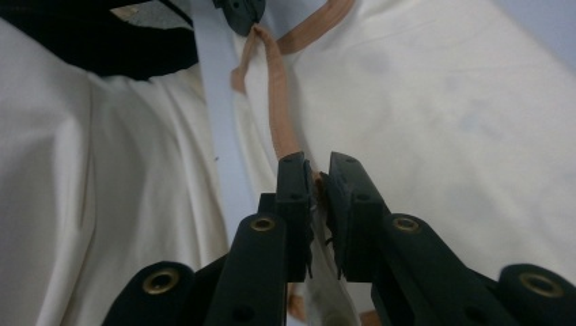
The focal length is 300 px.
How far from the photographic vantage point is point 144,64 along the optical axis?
1.082 ft

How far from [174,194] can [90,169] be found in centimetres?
5.3

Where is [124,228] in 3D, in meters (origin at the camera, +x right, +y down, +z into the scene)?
(-0.095, 0.038, 0.171)

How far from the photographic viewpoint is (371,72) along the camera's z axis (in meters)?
0.206

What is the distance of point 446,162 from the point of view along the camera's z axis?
0.164 m

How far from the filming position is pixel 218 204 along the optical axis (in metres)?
0.210

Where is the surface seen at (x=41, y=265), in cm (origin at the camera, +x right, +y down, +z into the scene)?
(-11.5, 4.8, 13.7)

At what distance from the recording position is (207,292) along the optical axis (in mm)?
63

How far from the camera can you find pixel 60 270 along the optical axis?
137mm

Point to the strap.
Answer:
(283, 116)

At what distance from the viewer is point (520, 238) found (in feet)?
0.457

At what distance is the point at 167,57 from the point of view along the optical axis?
0.347 meters

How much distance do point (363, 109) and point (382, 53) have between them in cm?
5.4

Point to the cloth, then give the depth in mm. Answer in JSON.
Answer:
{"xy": [442, 116], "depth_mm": 180}

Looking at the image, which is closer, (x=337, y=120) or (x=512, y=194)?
(x=512, y=194)

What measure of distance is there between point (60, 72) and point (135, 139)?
0.204 ft

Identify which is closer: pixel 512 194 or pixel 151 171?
pixel 512 194

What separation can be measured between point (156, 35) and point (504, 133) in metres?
0.371
